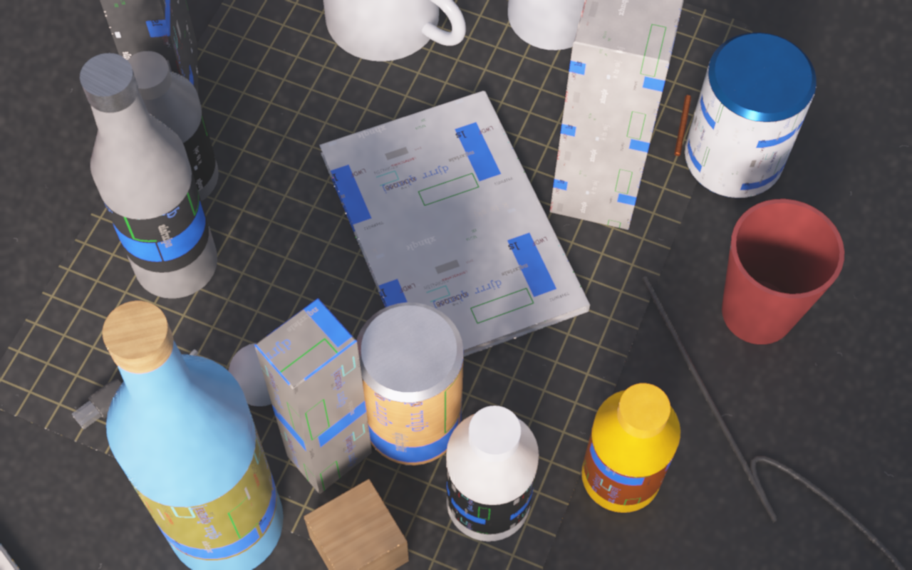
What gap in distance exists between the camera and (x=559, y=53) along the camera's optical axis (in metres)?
1.089

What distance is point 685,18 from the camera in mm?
1105

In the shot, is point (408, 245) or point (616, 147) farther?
point (408, 245)

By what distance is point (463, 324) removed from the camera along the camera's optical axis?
97.1 cm

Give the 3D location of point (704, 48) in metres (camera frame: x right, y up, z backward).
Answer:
(0.195, 0.186, -1.093)

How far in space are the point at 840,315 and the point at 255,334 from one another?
415mm

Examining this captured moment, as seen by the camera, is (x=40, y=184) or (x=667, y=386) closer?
(x=667, y=386)

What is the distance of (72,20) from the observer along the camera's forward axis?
110.2 cm

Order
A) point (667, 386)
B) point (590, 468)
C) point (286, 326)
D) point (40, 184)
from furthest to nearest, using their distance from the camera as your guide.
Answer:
point (40, 184) > point (667, 386) > point (590, 468) > point (286, 326)

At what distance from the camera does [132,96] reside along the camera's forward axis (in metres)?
0.807

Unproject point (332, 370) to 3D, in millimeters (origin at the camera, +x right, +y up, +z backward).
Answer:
(-70, -48, -783)

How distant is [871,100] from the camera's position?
107.4 cm

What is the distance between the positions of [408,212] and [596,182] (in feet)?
0.456

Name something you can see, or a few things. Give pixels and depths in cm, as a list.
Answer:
- bottle [491,474]: 82.2 cm
- box [612,106]: 88.8 cm

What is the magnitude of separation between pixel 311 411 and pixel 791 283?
1.220 feet

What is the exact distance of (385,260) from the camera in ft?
3.260

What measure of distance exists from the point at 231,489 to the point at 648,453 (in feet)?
0.823

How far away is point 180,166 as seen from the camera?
0.876 m
